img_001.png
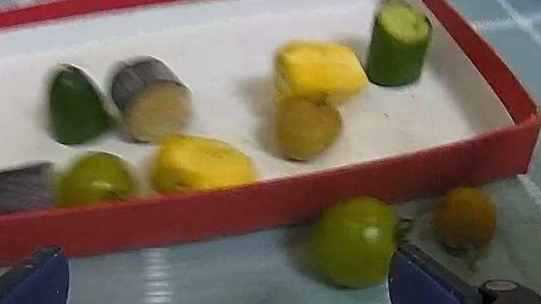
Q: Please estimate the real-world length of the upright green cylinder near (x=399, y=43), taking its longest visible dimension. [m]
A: 0.048m
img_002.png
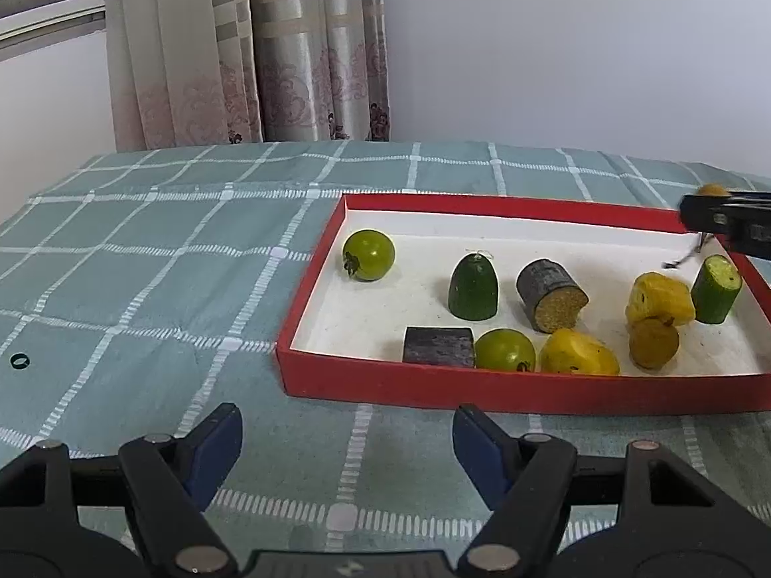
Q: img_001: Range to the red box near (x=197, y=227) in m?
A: 0.229m
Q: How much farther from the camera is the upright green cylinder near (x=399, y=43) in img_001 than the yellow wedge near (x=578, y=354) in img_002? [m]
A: 0.070m
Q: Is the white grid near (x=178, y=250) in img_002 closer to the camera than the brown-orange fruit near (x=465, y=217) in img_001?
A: no
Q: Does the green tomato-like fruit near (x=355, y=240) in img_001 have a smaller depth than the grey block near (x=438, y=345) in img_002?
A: yes
